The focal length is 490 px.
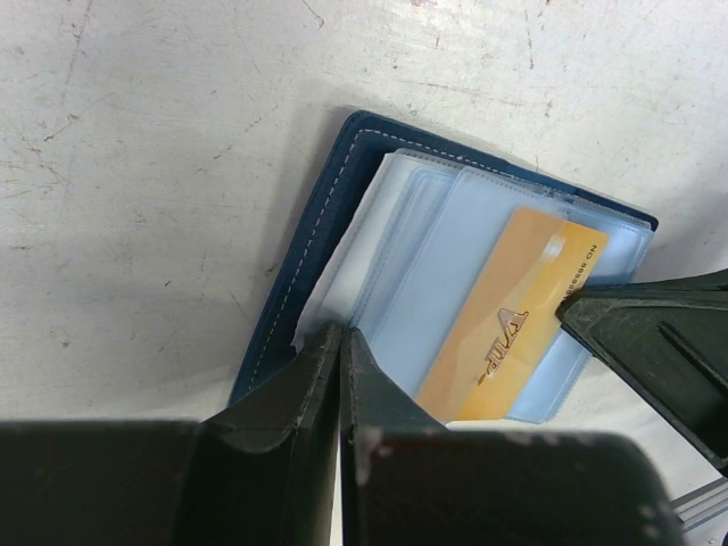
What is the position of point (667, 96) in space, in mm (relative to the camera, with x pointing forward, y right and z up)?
(176, 108, 63)

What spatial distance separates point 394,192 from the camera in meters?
0.127

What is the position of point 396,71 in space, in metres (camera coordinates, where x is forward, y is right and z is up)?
(0.122, 0.008, 0.050)

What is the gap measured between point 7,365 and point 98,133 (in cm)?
5.9

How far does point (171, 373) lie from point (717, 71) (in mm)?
215

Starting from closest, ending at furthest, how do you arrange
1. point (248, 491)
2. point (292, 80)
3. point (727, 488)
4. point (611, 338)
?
point (248, 491), point (292, 80), point (611, 338), point (727, 488)

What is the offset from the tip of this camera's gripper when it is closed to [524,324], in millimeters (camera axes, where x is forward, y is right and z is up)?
(31, 66, 0)

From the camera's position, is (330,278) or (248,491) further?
(330,278)

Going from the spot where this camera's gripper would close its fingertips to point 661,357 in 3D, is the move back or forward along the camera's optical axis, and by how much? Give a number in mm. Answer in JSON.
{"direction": "forward", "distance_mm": 34}

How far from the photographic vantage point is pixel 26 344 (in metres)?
0.112

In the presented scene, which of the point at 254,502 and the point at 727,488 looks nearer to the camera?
the point at 254,502

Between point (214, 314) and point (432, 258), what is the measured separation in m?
0.064

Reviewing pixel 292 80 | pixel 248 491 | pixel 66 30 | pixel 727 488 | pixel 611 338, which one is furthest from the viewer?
pixel 727 488

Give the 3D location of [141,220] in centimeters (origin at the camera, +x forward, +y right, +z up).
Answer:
(11.1, -5.1, 1.2)

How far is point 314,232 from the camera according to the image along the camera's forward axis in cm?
13.0

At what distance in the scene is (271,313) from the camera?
0.137m

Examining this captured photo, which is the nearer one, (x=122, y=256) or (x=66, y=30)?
(x=66, y=30)

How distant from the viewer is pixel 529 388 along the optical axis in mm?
203

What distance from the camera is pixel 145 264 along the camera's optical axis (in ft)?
0.380

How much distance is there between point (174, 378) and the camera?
13.5 centimetres

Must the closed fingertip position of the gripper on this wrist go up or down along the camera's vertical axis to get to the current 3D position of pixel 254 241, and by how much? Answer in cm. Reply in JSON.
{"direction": "up", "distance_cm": 2.7}

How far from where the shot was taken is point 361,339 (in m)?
0.127

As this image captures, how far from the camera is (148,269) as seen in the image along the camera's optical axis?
11.7cm

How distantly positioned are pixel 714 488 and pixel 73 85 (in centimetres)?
66.7

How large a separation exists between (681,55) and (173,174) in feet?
0.561

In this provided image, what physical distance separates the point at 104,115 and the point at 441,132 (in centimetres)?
8.4

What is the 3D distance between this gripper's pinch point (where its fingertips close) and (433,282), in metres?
0.033
